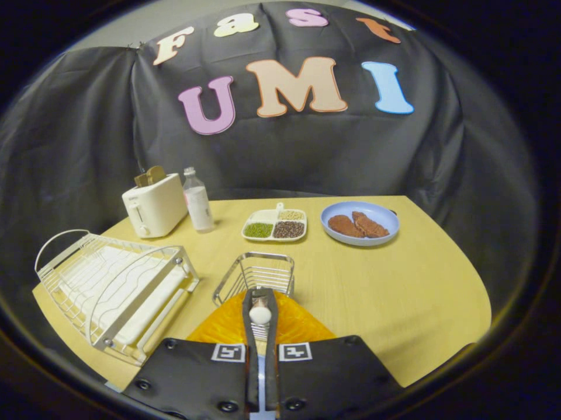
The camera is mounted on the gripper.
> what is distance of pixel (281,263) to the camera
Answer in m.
0.347 m.
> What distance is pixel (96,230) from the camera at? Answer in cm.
Looks like 62.5 cm.
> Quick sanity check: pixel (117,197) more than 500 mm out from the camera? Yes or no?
yes
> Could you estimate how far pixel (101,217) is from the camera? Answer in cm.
I'd estimate 67.3 cm.
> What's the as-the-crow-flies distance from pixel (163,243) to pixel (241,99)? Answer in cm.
It comes to 72.4 cm.
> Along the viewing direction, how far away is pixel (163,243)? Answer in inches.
The camera is 18.3 in from pixel (163,243).
